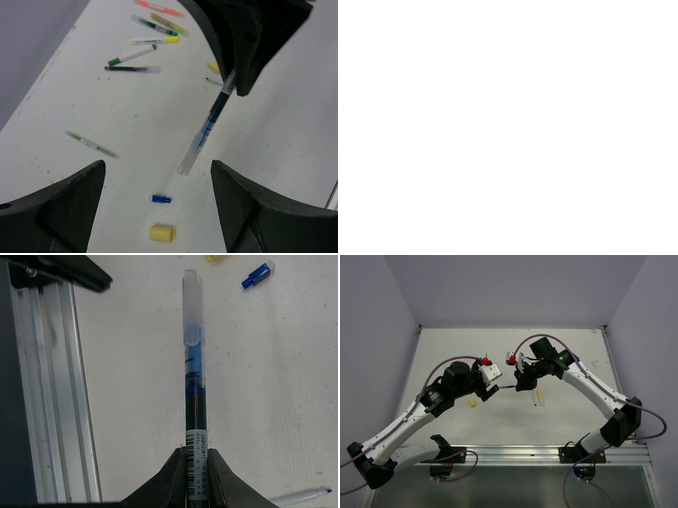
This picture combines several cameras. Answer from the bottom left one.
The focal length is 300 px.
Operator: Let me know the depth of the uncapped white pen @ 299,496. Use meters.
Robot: ~0.310 meters
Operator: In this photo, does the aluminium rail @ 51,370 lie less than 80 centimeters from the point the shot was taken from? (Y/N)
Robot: Y
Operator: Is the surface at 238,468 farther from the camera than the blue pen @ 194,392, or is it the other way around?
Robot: the surface at 238,468
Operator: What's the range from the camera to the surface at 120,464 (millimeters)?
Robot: ~373 millimeters
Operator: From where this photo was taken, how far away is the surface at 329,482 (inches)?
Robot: ~11.9 inches
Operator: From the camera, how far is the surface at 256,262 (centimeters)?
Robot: ~34.5 centimeters
